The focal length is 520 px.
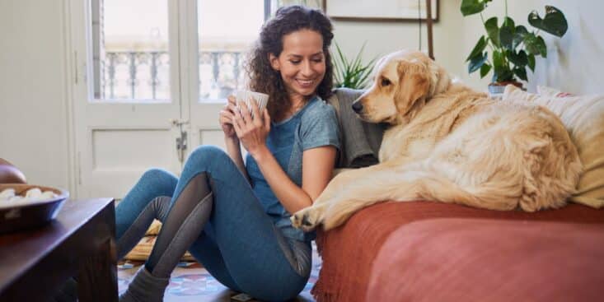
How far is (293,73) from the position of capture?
59.0 inches

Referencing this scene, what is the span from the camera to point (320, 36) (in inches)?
59.5

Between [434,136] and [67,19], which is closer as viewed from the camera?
[434,136]

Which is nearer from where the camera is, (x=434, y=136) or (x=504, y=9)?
(x=434, y=136)

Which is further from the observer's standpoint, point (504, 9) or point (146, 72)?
point (146, 72)

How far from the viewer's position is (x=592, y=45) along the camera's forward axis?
2.06 metres

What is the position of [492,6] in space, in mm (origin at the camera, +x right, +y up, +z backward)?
(1060, 808, -2918)

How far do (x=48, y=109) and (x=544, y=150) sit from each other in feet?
9.71

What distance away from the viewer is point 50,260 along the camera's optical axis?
794 mm

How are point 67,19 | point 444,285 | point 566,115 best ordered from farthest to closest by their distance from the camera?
point 67,19, point 566,115, point 444,285

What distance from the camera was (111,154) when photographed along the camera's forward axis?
10.8 ft

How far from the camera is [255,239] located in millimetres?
1353

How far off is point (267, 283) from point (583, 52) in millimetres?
1619

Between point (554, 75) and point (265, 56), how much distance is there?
1.46 meters

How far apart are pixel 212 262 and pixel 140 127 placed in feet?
6.25

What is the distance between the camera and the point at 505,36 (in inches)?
90.9

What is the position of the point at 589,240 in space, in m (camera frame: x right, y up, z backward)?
(0.45, -0.14, -0.81)

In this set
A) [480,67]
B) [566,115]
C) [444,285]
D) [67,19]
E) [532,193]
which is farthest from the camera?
[67,19]

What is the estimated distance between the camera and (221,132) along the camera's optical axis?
3.35 meters

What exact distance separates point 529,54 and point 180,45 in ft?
6.63

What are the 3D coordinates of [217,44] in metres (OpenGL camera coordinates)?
(-0.54, 0.69, -3.38)

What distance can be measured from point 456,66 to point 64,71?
2.47 meters

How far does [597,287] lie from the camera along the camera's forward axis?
61 cm
